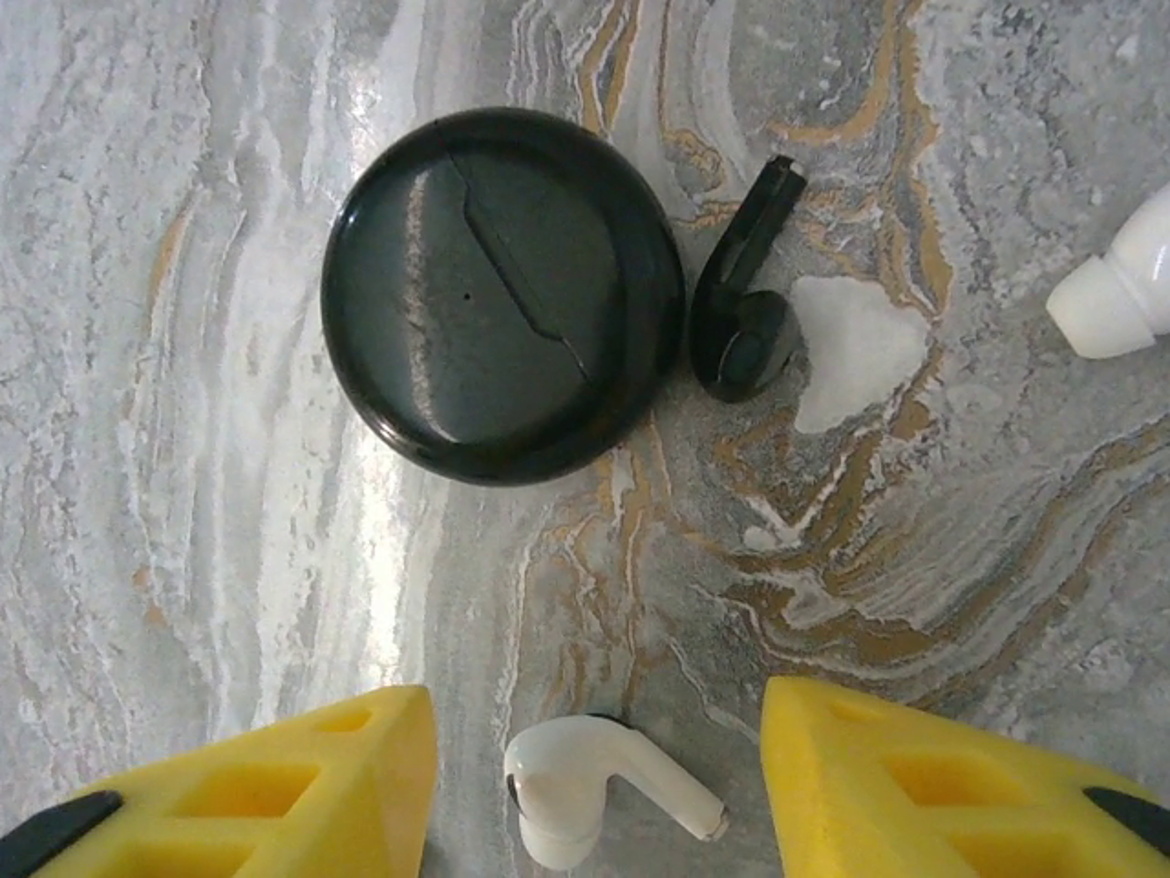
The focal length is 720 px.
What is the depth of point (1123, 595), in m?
0.093
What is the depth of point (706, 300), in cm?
9.4
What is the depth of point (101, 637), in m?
0.133
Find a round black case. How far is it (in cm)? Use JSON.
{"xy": [498, 293], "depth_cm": 8.7}
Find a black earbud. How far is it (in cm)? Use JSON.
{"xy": [741, 304], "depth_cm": 8.9}
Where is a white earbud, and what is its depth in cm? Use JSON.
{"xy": [595, 805], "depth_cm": 10.6}
